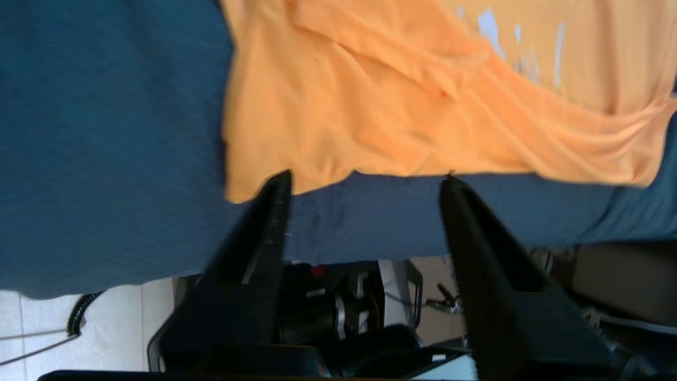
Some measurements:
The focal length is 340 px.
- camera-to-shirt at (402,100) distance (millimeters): 262
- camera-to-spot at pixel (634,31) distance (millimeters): 390
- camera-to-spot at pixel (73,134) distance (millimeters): 179
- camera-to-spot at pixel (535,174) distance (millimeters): 379
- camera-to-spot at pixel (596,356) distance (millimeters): 68
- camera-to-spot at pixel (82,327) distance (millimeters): 685
